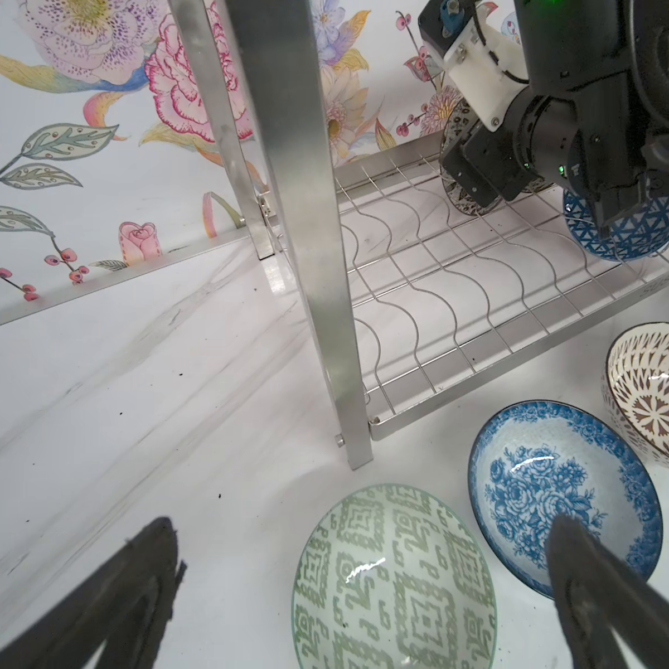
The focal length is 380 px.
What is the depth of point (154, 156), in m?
0.426
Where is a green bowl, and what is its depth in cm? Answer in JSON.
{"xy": [394, 578], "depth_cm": 26.7}
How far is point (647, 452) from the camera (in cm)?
26.6
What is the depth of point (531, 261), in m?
0.376
